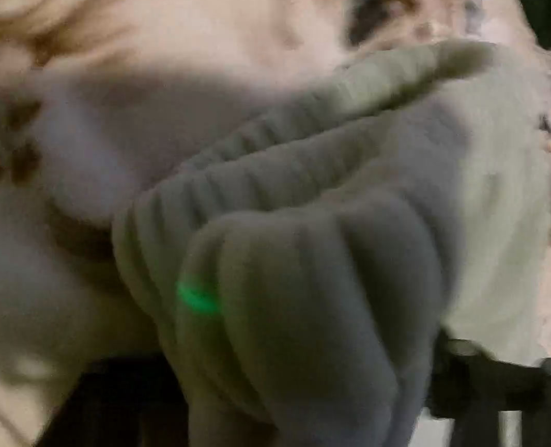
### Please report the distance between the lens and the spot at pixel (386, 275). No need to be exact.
2 inches

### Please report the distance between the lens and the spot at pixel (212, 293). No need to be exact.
2 inches

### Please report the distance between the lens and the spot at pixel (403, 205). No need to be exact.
2 inches

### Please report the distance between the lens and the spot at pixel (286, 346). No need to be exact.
2 inches

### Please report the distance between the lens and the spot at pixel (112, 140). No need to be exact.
3 inches

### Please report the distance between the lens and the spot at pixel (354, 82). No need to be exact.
4 inches

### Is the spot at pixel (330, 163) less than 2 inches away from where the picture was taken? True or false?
False

